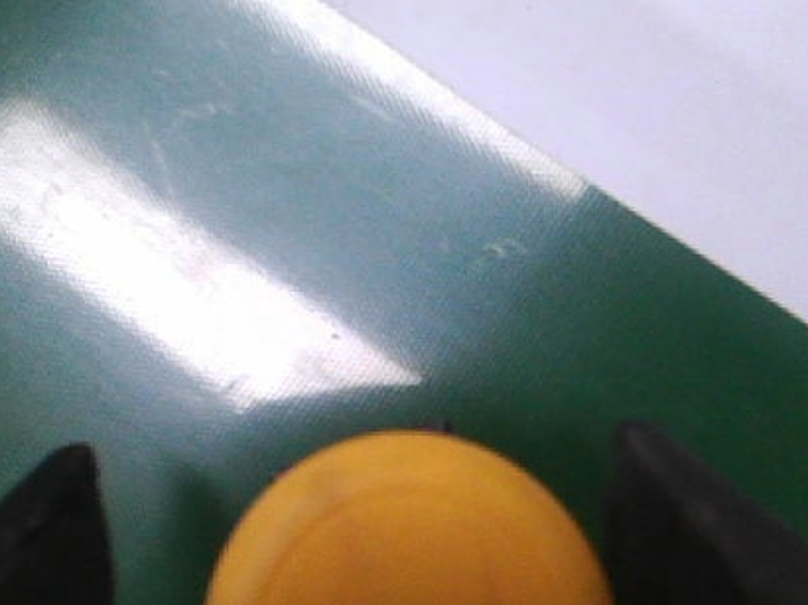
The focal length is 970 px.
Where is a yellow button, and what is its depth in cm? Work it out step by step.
Location: (406, 592)
Edges: (211, 586), (606, 586)
Size in pixels = 606 - 211 = 395 px
Real size: about 4.4 cm
Distance from the camera = focal length * real size / size in pixels = 970 * 4.4 / 395 = 10.8 cm
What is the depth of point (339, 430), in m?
0.161
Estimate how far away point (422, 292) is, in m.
0.165
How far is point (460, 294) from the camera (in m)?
0.165
